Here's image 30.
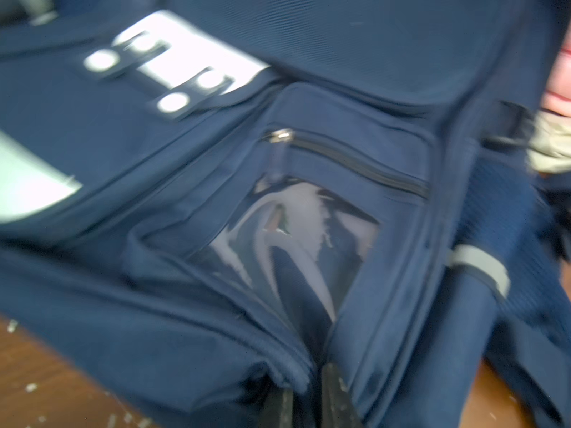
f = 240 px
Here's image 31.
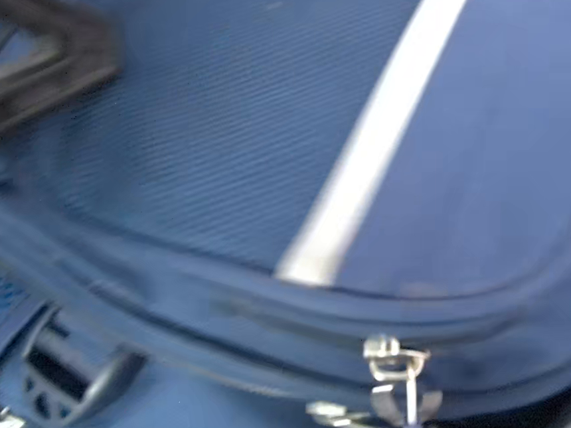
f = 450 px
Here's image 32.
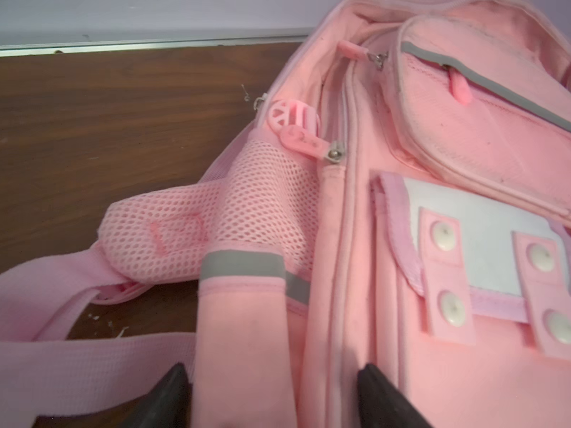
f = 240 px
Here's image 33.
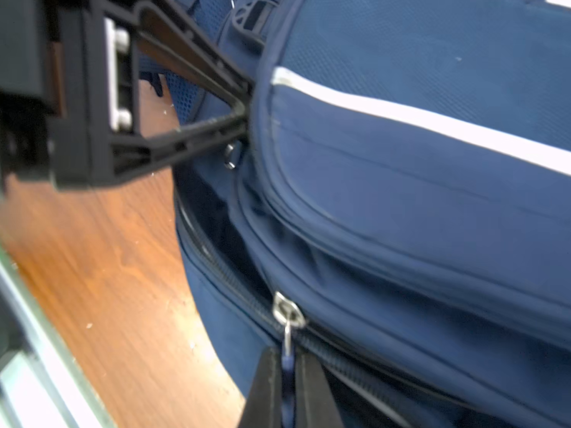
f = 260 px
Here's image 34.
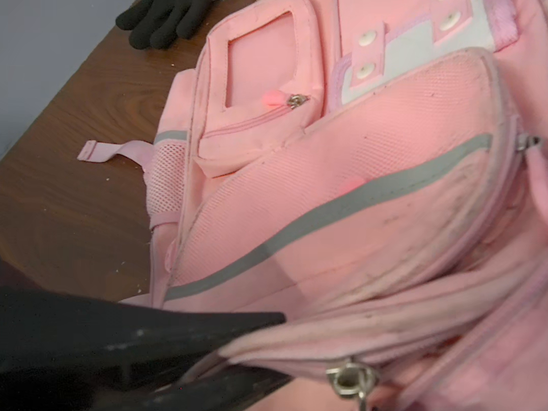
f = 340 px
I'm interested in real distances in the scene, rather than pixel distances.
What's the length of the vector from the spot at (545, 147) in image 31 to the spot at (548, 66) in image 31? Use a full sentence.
The spot at (545, 147) in image 31 and the spot at (548, 66) in image 31 sit about 0.9 inches from each other.
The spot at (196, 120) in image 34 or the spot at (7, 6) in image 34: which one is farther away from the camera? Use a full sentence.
Out of the spot at (196, 120) in image 34 and the spot at (7, 6) in image 34, the one further from the camera is the spot at (7, 6) in image 34.
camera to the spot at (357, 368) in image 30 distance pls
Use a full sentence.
From where the picture was taken, the spot at (357, 368) in image 30 is about 3.8 inches away.
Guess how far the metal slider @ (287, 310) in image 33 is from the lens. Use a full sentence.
In camera coordinates, the metal slider @ (287, 310) in image 33 has a depth of 4.2 inches.
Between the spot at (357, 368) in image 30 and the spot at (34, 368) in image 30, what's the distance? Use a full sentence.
In the real scene, the spot at (357, 368) in image 30 and the spot at (34, 368) in image 30 are separated by 5.7 inches, point to point.
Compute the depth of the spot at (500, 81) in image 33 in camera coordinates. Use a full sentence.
The spot at (500, 81) in image 33 lies at roughly 4.8 inches from the camera.
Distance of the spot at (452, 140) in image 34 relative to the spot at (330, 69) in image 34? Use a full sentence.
The Euclidean distance from the spot at (330, 69) in image 34 to the spot at (452, 140) in image 34 measures 4.5 inches.
